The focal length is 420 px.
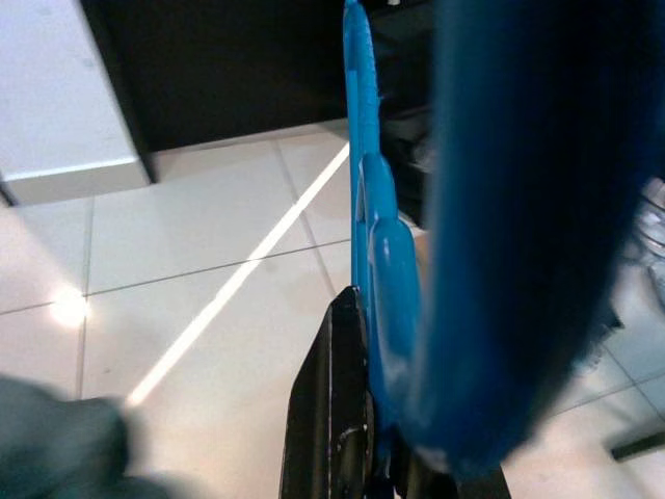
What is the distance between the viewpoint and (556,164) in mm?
44

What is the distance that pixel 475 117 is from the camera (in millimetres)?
47

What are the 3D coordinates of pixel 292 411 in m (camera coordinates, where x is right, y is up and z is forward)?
(-0.007, -0.028, 0.070)

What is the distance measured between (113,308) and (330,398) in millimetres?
932

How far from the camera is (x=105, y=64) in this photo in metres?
0.946

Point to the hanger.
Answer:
(363, 208)

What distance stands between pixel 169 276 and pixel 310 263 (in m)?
0.314

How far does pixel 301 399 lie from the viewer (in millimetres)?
70

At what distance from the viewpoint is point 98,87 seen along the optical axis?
0.946m

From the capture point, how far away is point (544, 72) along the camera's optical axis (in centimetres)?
4.3

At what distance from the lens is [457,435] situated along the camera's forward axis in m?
0.061

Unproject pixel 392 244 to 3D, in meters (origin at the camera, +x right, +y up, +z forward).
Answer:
(0.010, -0.001, 0.071)

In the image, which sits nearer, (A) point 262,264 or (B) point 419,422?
(B) point 419,422

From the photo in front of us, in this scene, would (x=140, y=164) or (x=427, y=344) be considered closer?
(x=427, y=344)

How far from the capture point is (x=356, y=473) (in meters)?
0.063

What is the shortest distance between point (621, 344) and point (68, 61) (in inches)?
52.03

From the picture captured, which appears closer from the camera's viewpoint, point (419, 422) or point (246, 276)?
point (419, 422)
